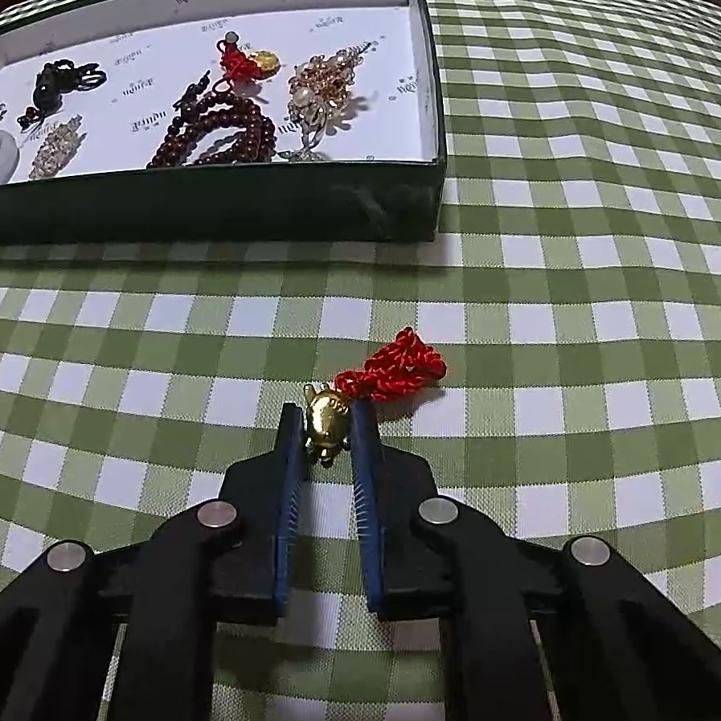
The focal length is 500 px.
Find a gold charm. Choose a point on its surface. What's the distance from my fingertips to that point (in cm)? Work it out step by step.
Where the fingertips would meet: at (331, 431), depth ≈ 12.9 cm
Gold charm: at (328, 408), depth ≈ 12.6 cm
Forward = object depth − fingertip depth = 12.6 − 12.9 = -0.3 cm
Right of the fingertips ≈ -0.1 cm
Down from the fingertips ≈ -0.7 cm
Total distance = √(forward² + right² + down²) = √((-0.3)² + (-0.1)² + (-0.7)²) = 0.8 cm
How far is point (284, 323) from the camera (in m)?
0.15
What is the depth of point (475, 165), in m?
0.18
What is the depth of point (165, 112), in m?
0.22
